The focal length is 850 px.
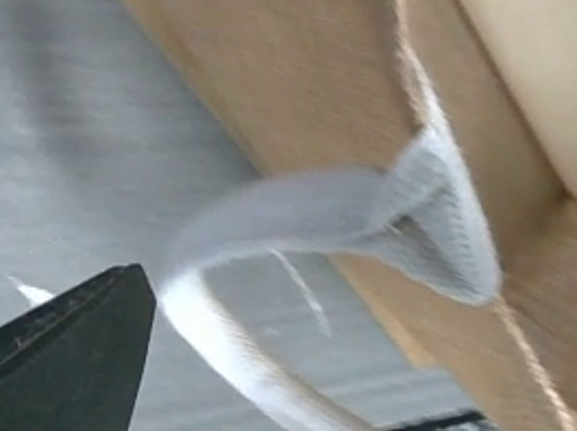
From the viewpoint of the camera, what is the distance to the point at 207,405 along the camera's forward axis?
424 mm

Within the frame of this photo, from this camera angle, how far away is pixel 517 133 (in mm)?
446

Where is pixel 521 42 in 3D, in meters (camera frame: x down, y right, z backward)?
(-0.084, 0.113, -0.400)

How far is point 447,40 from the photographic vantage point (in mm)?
410

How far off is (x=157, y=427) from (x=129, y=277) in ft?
0.948

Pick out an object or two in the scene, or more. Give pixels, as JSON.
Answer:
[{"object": "strap", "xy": [338, 234]}]

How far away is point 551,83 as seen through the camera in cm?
40.8

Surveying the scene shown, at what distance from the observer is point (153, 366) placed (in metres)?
0.406

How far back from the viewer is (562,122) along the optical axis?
426mm

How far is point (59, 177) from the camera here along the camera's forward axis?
365mm

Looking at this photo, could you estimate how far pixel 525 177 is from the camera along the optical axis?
45.6 cm

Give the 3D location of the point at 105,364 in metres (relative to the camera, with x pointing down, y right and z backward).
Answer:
(0.022, -0.026, -0.131)
